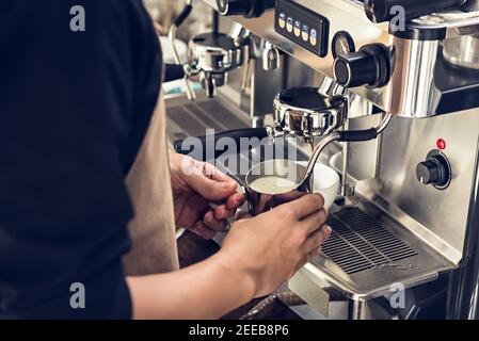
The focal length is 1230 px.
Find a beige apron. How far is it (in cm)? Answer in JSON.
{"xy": [152, 205], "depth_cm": 151.0}
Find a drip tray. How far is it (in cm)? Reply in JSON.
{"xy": [372, 254], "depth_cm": 194.7}
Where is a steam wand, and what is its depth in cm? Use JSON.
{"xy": [340, 139], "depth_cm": 184.1}
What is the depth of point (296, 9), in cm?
185.0
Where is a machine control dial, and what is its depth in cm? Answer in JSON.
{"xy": [364, 67], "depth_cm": 165.7}
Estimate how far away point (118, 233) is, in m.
1.340
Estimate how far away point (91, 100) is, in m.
1.287
